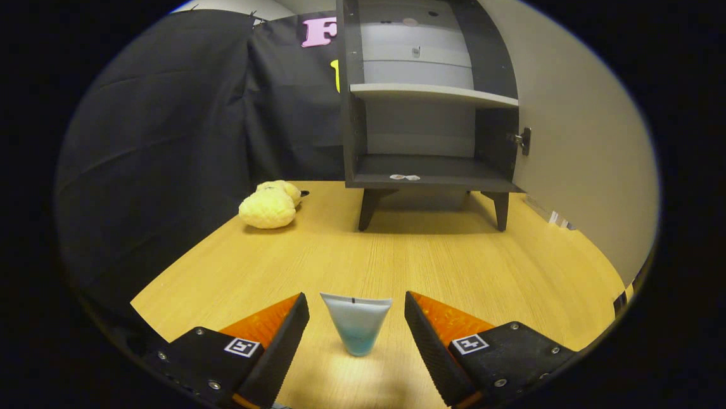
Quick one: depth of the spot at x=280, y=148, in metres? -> 0.843
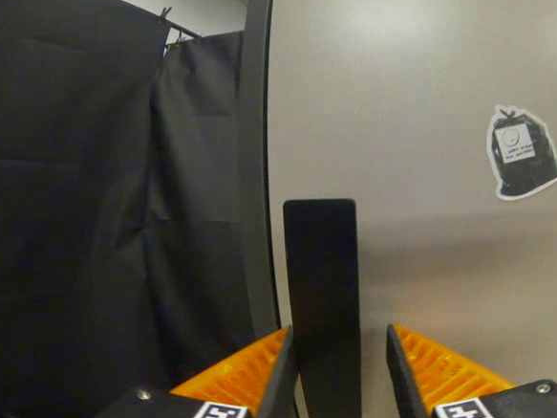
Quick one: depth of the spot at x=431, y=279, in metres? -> 0.135
